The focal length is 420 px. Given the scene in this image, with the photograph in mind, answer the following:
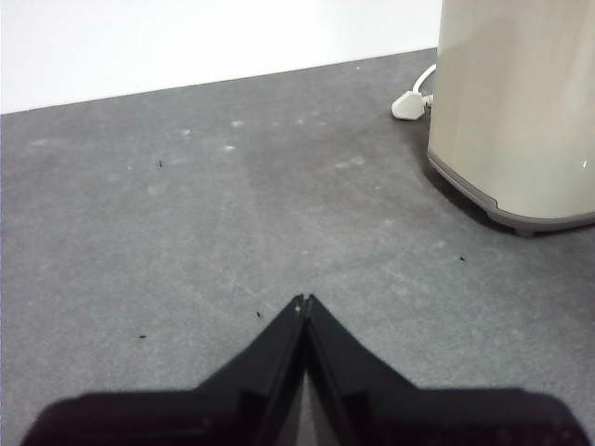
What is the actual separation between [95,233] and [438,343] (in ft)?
0.935

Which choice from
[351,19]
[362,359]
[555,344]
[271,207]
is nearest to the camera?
[362,359]

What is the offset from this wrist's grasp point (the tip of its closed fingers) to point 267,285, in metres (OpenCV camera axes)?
(-0.027, 0.014, 0.169)

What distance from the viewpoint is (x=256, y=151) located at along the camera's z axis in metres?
0.464

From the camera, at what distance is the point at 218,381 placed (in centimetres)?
8.2

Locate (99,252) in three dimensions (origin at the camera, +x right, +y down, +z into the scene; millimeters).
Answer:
(-163, 23, 337)

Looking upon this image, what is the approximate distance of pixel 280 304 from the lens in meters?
0.278

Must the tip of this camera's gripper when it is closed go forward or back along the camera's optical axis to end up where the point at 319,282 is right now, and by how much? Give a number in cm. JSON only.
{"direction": "forward", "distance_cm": 16.8}

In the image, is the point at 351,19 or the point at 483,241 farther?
the point at 351,19

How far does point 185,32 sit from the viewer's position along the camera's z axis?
635mm

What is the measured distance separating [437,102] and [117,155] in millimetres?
348

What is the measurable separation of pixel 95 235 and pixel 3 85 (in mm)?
417

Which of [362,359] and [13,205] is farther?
[13,205]

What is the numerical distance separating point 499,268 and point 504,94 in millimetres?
115

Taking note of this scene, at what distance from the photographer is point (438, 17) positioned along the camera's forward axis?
0.730 metres

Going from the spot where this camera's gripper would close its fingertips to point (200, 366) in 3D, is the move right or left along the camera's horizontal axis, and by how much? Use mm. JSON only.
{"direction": "left", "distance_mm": 61}

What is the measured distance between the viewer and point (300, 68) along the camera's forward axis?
0.713m

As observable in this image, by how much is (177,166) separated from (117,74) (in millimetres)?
294

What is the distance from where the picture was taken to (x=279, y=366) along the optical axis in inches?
3.41

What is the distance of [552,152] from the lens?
0.264 meters

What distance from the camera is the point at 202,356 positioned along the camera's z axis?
0.248 metres

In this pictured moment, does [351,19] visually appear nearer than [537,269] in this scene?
No

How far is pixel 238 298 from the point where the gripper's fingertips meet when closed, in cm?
16.9

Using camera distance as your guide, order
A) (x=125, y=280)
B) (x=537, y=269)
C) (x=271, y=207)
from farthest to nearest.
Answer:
(x=271, y=207)
(x=125, y=280)
(x=537, y=269)

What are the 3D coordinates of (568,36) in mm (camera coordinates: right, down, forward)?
(141, -100, 226)

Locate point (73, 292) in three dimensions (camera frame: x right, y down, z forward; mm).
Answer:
(-164, 49, 301)

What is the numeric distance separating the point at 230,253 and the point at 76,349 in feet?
0.387
